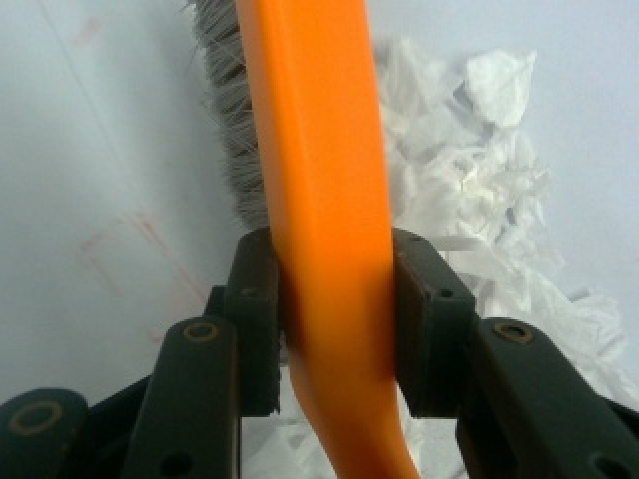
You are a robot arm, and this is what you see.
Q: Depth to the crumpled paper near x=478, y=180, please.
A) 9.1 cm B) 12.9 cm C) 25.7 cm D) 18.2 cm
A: D)
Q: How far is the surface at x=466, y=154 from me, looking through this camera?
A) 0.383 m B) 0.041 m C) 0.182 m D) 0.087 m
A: C)
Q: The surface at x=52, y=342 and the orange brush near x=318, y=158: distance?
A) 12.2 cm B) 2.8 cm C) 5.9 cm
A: A)
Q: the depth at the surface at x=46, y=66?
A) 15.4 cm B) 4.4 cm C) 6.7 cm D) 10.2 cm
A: A)
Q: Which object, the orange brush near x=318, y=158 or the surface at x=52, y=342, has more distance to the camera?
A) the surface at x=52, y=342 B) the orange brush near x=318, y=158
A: A)
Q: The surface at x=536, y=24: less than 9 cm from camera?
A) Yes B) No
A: B)
